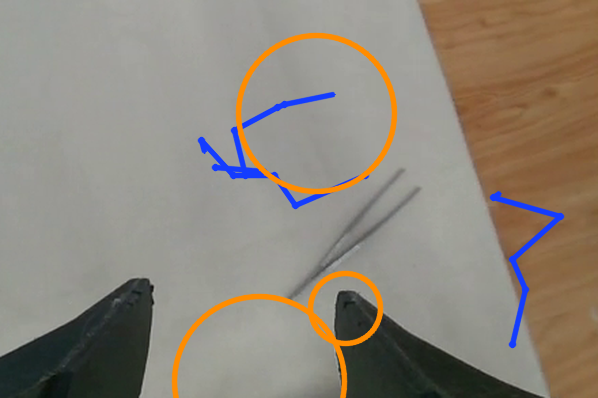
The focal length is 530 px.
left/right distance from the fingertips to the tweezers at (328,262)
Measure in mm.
Right: 62 mm

